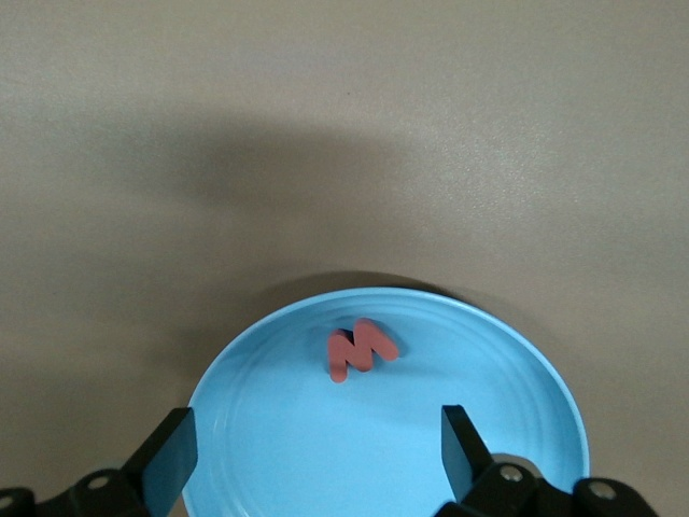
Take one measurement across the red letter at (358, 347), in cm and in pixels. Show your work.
Actual size ≈ 3.2 cm
Edges: (329, 360), (387, 335)
Size in pixels = √((387 − 329)² + (360 − 335)²) = 63 px
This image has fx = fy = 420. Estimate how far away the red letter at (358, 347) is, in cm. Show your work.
Depth = focal length × actual size / size in pixels = 420 × 3.2 / 63 = 21.3 cm
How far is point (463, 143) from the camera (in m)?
0.190
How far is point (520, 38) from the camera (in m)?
0.179
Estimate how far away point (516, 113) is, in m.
0.186
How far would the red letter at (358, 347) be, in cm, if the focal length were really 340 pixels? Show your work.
Depth = focal length × actual size / size in pixels = 340 × 3.2 / 63 = 17.3 cm
